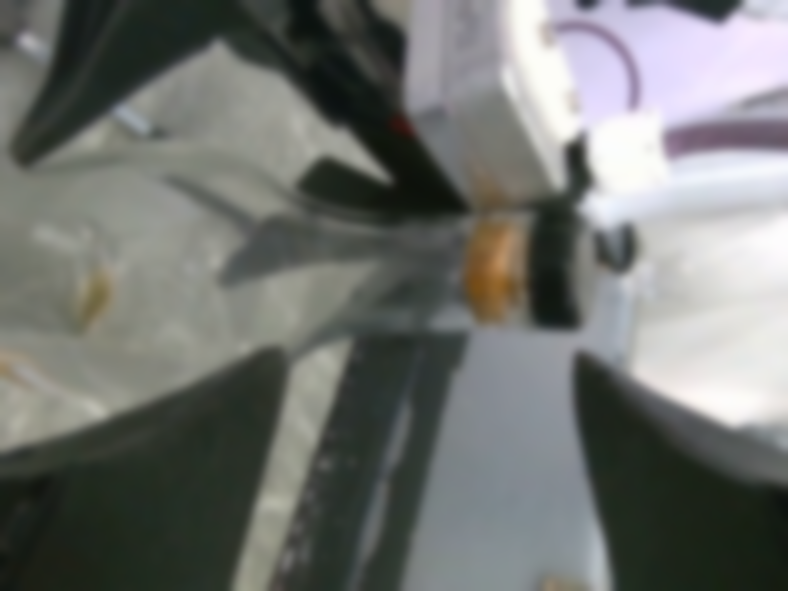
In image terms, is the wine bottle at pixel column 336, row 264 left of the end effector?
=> Yes.
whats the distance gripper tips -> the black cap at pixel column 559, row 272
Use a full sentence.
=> The black cap at pixel column 559, row 272 is located 48 millimeters from the end effector's fingertips.
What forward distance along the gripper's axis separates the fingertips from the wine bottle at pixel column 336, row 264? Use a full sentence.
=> Along where the gripper points, the separation between its tips and the wine bottle at pixel column 336, row 264 is 25 millimeters.
